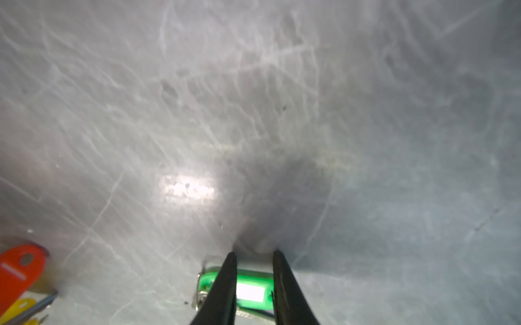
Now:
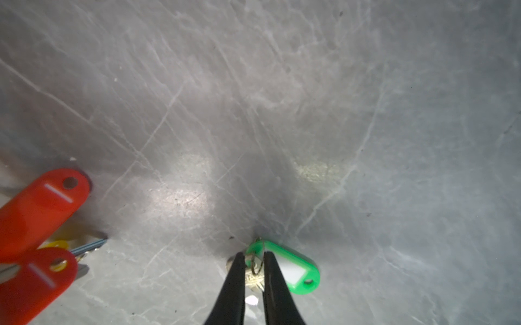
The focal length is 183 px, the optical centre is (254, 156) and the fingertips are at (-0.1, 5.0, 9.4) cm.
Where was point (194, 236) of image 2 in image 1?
[151, 299]
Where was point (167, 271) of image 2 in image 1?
[130, 323]
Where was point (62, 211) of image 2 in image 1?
[17, 288]
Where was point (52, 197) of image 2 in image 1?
[9, 276]
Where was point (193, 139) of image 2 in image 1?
[139, 220]
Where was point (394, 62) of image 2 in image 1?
[348, 158]
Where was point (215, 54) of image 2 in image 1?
[152, 145]
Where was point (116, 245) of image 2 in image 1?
[81, 300]
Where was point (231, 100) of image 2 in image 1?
[172, 187]
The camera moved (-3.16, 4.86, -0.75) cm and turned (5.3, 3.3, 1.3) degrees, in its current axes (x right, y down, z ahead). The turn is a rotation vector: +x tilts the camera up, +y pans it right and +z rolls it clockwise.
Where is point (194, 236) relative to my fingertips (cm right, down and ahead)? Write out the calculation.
In image 1: (151, 299)
Lens distortion: small
With the camera's turn undone = (151, 299) rotated by (-5.3, -3.3, -1.3) degrees = (131, 337)
Disparity in y = 337 - 236 = 101 px
Pixels from centre = 337 - 156 = 181 px
Depth = (focal length * move down - pixels from centre * move ahead) / disparity = (183 * 4.86 - 181 * (-0.75)) / 101 = (889.38 - (-135.75)) / 101 = 1025.13 / 101 = 10.1 cm
Right of the camera: about -3.3 cm
Down from the camera: about 4.1 cm
From the fingertips = (right, down, depth) - fingertips = (-3.3, 4.1, 10.1) - (-0.1, 5.0, 9.4) = (-3.2, -0.9, 0.7) cm
Between the fingers? maybe
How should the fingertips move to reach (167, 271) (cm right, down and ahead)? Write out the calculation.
In image 1: (130, 323)
Lens distortion: small
With the camera's turn undone = (130, 323) rotated by (-5.3, -3.3, -1.3) degrees = (105, 369)
Disparity in y = 369 - 271 = 98 px
Pixels from centre = 369 - 156 = 213 px
Depth = (focal length * move down - pixels from centre * move ahead) / disparity = (183 * 4.86 - 213 * (-0.75)) / 98 = (889.38 - (-159.75)) / 98 = 1049.13 / 98 = 10.7 cm
Right of the camera: about -5.1 cm
Down from the camera: about 6.3 cm
From the fingertips = (right, down, depth) - fingertips = (-5.1, 6.3, 10.7) - (-0.1, 5.0, 9.4) = (-5.0, 1.3, 1.3) cm
Between the fingers? maybe
